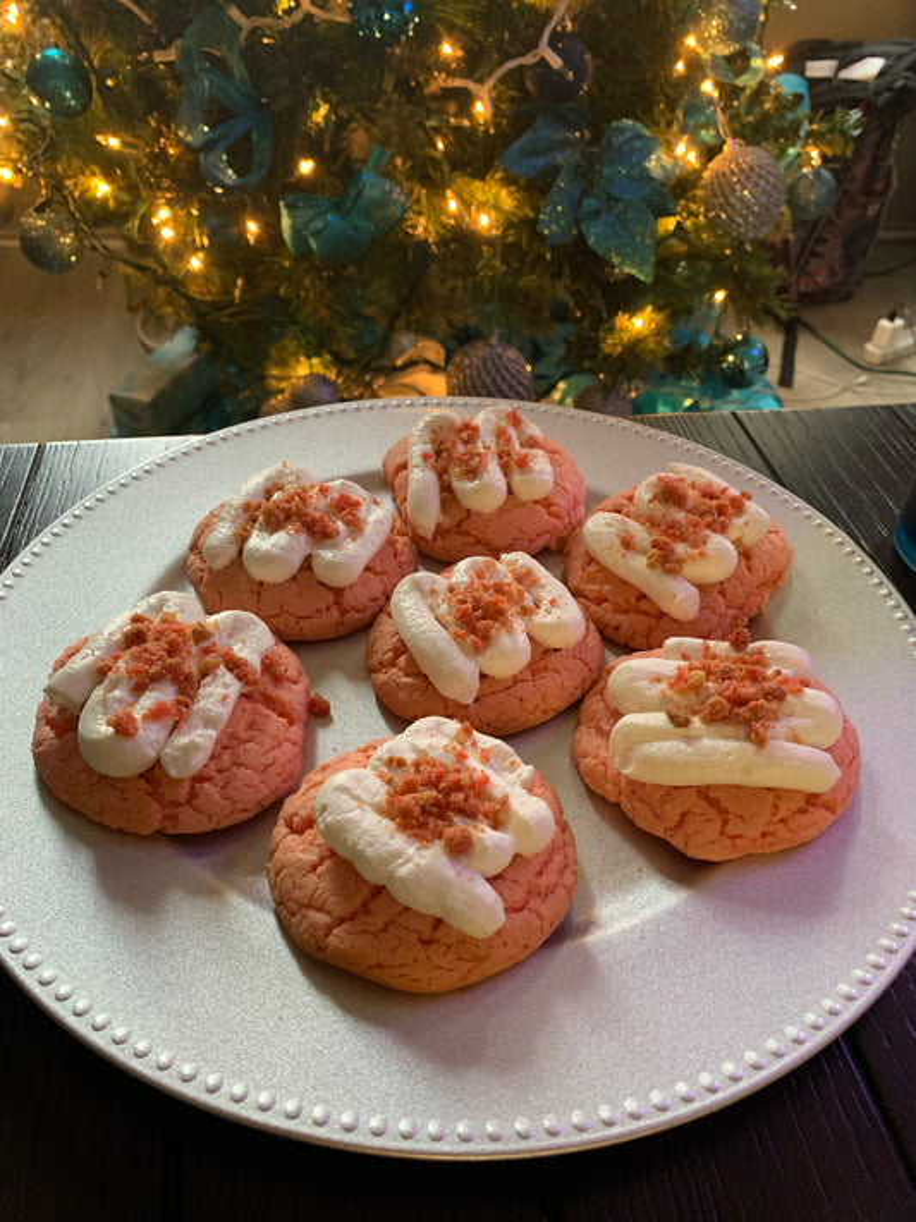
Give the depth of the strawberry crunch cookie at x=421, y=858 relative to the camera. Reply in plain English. It's about 36.8 cm away.
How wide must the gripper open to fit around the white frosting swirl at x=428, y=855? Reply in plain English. That'd be about 6.8 cm.
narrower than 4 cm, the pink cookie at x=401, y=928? No.
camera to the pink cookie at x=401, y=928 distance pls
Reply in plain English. It's 36.6 cm away.
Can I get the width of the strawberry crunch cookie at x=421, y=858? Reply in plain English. Around 9.2 cm, I'd say.
